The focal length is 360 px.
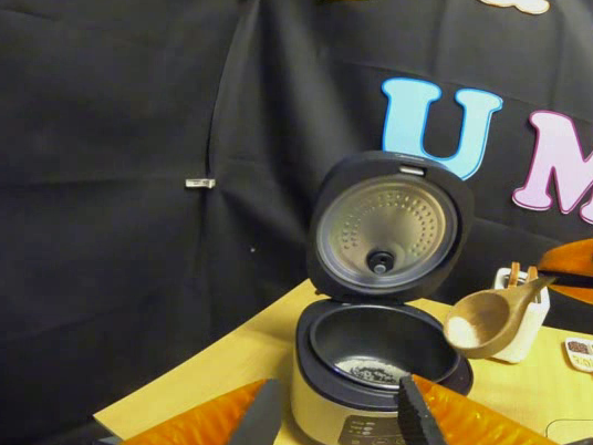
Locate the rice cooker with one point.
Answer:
[365, 376]

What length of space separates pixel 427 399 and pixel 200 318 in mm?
1121

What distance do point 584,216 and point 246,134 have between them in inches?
40.97

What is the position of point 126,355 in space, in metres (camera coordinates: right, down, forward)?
(-0.506, 0.427, 0.882)

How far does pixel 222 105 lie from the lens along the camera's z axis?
104.6 centimetres

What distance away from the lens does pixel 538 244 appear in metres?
0.810

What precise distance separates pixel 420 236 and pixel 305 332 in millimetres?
225

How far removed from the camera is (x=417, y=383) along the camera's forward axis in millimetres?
129

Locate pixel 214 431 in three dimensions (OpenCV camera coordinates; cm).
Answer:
(-3.1, 8.0, 10.0)

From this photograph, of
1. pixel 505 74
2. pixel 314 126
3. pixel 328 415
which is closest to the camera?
pixel 328 415

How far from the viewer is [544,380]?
51.7 cm

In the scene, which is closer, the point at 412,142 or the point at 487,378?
the point at 487,378

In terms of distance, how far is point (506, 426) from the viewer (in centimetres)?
8.3

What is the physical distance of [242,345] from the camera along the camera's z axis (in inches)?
24.40

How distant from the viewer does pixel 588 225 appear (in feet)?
2.406

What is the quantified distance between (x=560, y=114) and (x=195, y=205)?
1091 millimetres

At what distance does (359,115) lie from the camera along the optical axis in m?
0.961

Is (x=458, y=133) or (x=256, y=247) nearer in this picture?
(x=458, y=133)
